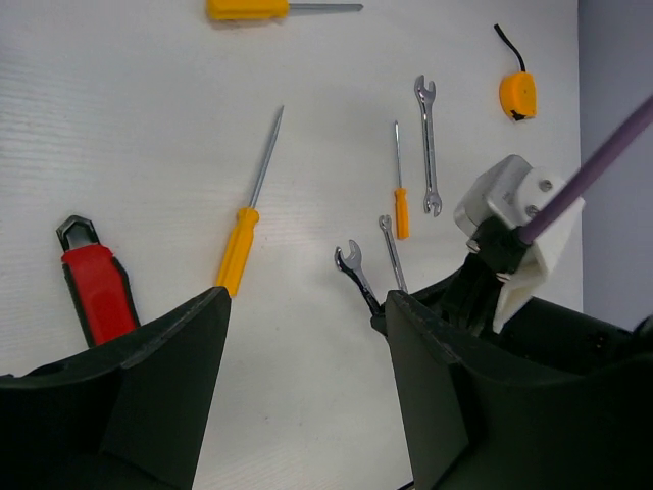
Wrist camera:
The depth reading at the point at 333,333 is 35.9 cm.
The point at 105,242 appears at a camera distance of 25.3 cm.
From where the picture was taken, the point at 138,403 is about 7.8 cm away.
